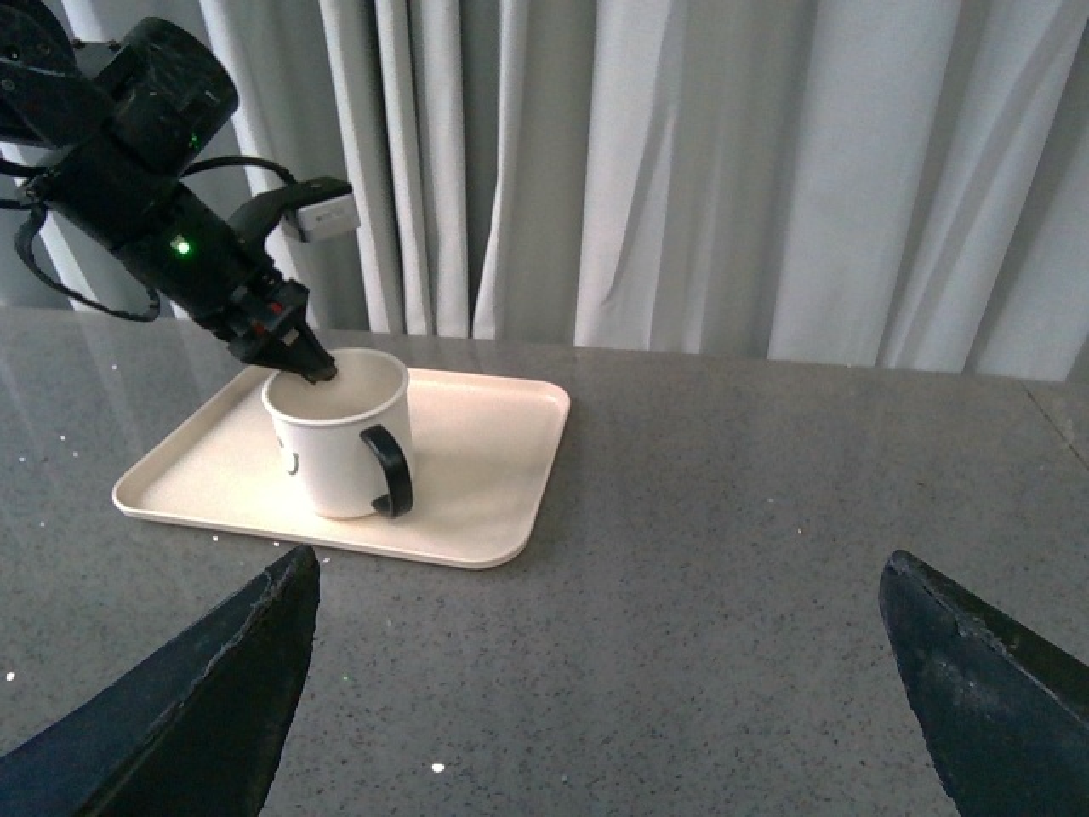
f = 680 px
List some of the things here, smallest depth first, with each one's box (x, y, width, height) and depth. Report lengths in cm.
1. white mug: [262, 349, 153, 170], 42.2 cm
2. white curtain: [49, 0, 1040, 380], 53.5 cm
3. beige tray: [112, 368, 458, 200], 54.3 cm

